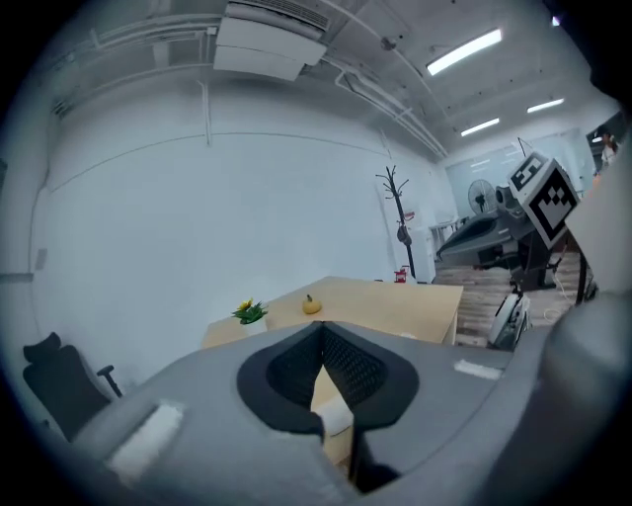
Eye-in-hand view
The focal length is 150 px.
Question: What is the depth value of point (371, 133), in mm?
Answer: 1864 millimeters.

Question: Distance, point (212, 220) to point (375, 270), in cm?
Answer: 158.6 centimeters.

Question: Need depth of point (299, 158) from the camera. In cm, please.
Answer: 121.0 centimeters.

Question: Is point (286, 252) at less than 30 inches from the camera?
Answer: Nope.

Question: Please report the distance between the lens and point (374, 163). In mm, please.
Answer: 1784 millimeters.

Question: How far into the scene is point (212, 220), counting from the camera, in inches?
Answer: 33.4 inches.

